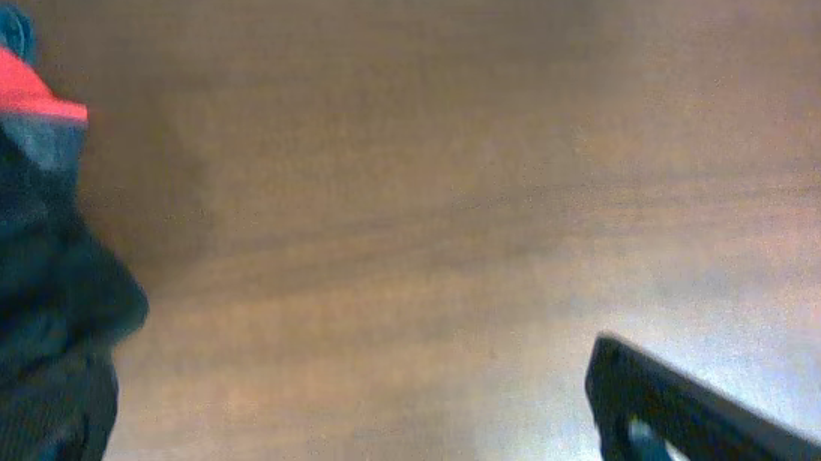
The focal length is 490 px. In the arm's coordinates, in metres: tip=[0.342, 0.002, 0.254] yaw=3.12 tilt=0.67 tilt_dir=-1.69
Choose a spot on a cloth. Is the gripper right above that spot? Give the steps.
Cloth: at (5, 293)
Where the gripper would land: (323, 312)
Offset right in the image ≈ -0.159 m
Offset up in the image ≈ 0.011 m
Image right, in the arm's axes = (cos(yaw), sin(yaw)) = (cos(3.12), sin(3.12)) = (-1.000, 0.022)
Image up, in the arm's axes = (-sin(yaw), cos(yaw)) = (-0.022, -1.000)
Move = offset right * image right + offset up * image up = -0.159 * (-1.000, 0.022) + 0.011 * (-0.022, -1.000) = (0.159, -0.014) m
New position = tip + move = (0.342, 0.002) + (0.159, -0.014) = (0.501, -0.012) m
Length of the move = sqrt(0.159^2 + (-0.014)^2) = 0.160 m
Lined up (within 0.02 m)? 0.160 >= 0.02, so no
